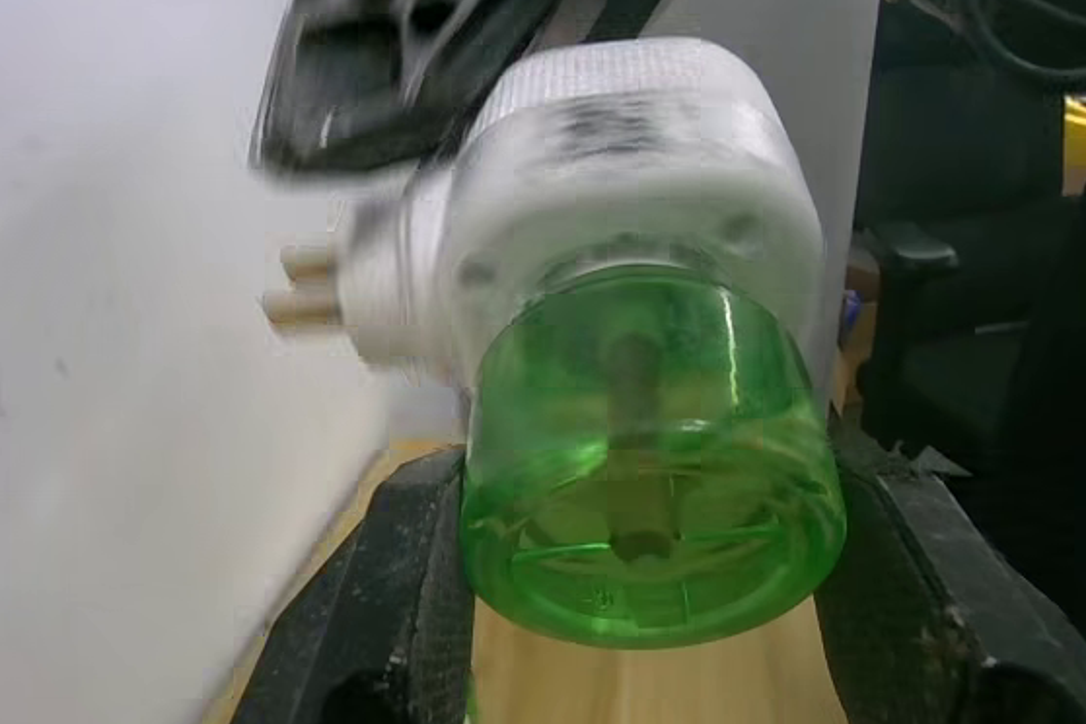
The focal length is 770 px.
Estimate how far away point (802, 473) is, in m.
0.07
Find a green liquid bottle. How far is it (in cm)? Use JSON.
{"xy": [651, 491], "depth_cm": 7.3}
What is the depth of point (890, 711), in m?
0.07
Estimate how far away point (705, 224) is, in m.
0.08
